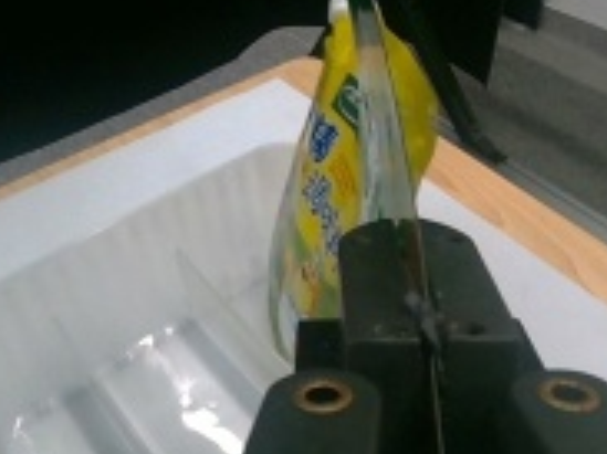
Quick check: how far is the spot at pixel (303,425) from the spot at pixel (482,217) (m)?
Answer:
0.485
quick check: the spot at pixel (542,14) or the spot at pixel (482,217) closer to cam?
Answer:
spot at pixel (482,217)
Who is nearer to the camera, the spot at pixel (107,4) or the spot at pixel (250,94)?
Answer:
spot at pixel (250,94)
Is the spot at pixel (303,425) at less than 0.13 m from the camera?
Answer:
yes
